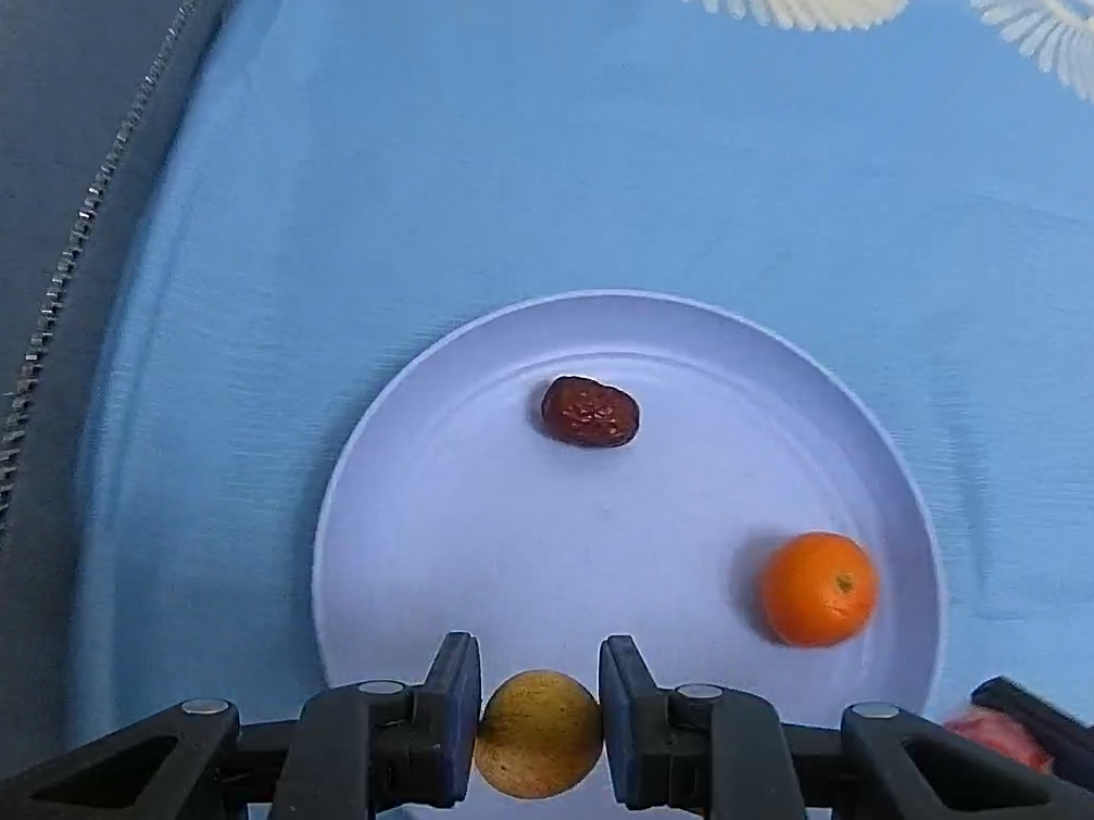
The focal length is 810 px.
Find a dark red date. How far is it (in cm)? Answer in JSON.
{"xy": [590, 412], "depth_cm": 26.3}
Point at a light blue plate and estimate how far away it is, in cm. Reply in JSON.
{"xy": [457, 515], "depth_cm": 25.4}
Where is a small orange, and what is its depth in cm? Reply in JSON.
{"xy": [819, 589], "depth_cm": 23.2}
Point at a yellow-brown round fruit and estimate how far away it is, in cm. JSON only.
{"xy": [537, 733], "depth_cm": 12.4}
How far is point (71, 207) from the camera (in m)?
0.24
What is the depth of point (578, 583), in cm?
25.3
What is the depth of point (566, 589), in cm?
25.1
